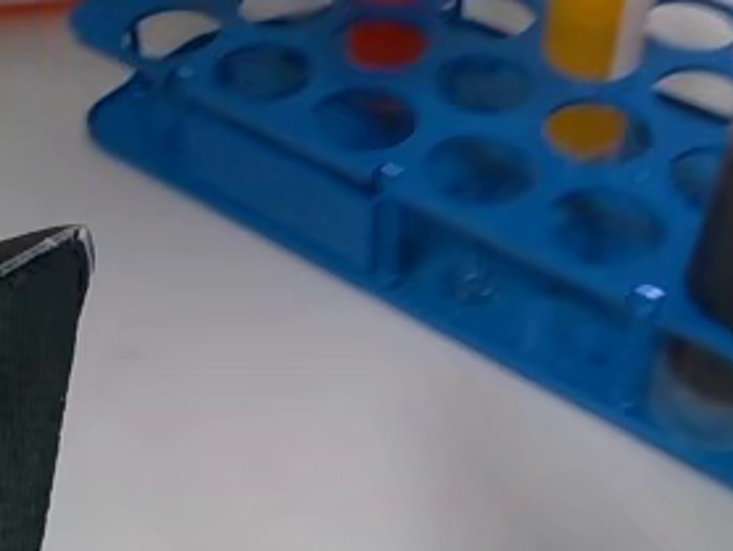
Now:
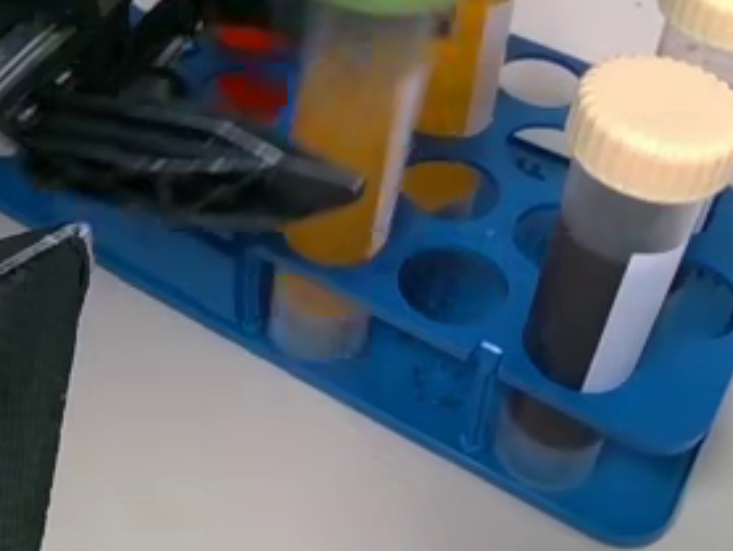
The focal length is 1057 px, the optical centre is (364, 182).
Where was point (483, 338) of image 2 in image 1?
[641, 282]
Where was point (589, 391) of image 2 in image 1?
out of view
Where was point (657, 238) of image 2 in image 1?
out of view
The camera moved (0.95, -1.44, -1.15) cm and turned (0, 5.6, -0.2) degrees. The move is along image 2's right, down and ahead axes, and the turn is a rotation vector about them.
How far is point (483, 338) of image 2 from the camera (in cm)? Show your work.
Same point in image 1: (641, 282)
Lens distortion: small
Corrected for the turn = (641, 282) rotated by (0, -5.6, 0.2) degrees = (533, 281)
Parallax in y = 281 - 338 = -57 px
Pixels from centre = 281 - 182 = 99 px
Depth = (focal length * move down - pixels from centre * move ahead) / parallax = (1057 * (-1.44) - 99 * (-1.15)) / (-57) = (-1522.08 - (-113.85)) / (-57) = -1408.23 / (-57) = 24.7 cm
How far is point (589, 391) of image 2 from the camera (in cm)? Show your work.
Same point in image 1: out of view, so can't triangulate
Depth by eye ≈ 23.8 cm
